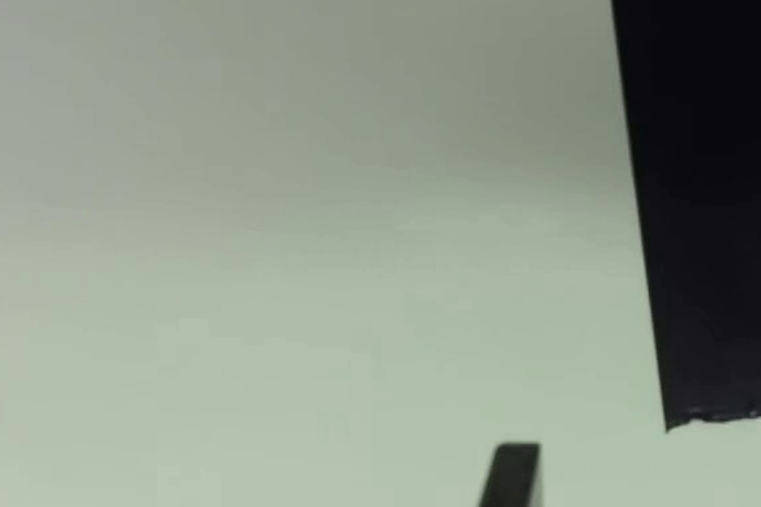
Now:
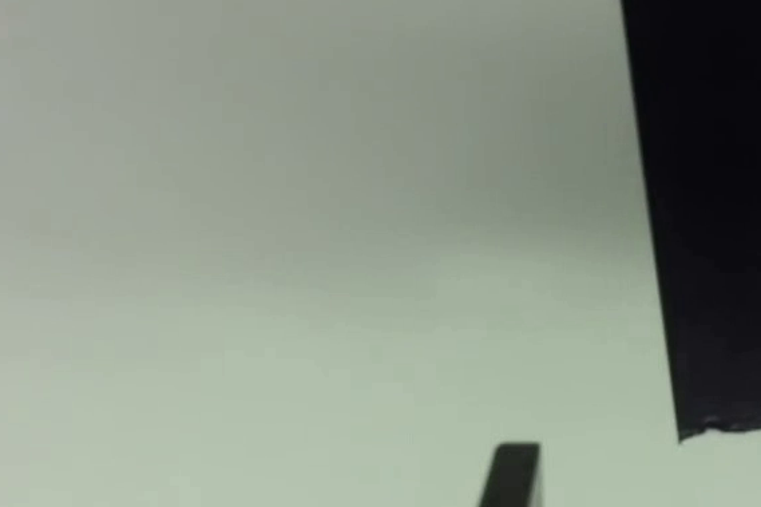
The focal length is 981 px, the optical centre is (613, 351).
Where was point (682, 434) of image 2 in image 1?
[669, 424]
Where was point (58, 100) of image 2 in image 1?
[90, 111]
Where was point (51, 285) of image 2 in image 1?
[81, 283]
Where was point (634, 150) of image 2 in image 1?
[625, 161]
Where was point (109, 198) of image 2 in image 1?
[136, 202]
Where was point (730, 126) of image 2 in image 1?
[713, 140]
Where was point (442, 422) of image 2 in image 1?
[445, 411]
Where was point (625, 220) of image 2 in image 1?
[616, 225]
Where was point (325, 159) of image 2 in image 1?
[339, 168]
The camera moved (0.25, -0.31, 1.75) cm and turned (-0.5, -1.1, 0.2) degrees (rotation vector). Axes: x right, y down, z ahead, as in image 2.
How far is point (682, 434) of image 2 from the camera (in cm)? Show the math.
Same point in image 1: (669, 424)
Lens distortion: small
With the camera's turn undone = (669, 424) rotated by (0.5, 1.1, -0.2) degrees = (688, 415)
Disparity in y = 415 − 434 = -19 px
Pixels from centre = 415 − 351 = 64 px
Depth = (focal length × move down − pixels from centre × move ahead) / disparity = (981 × (-0.31) − 64 × 1.75) / (-19) = (-304.11 − 112) / (-19) = -416.11 / (-19) = 21.9 cm
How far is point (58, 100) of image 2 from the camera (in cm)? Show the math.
Same point in image 1: (90, 111)
Lens distortion: small
With the camera's turn undone = (90, 111) rotated by (0.5, 1.1, -0.2) degrees = (112, 106)
Disparity in x = 112 − 58 = 54 px
Pixels from centre = 112 − 613 = -501 px
Depth = (focal length × move right − pixels from centre × move ahead) / disparity = (981 × 0.25 − (-501) × 1.75) / 54 = (245.25 − (-876.75)) / 54 = 1122 / 54 = 20.8 cm
